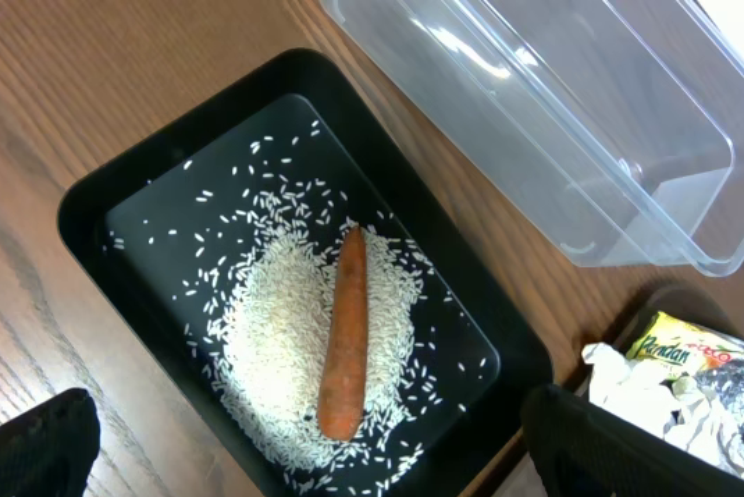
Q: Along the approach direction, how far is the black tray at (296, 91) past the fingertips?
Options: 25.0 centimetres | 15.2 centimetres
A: 25.0 centimetres
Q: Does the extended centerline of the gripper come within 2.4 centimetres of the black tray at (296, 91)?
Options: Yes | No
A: No
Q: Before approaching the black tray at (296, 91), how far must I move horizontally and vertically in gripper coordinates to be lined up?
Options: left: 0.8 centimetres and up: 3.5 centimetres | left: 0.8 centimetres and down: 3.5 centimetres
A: left: 0.8 centimetres and up: 3.5 centimetres
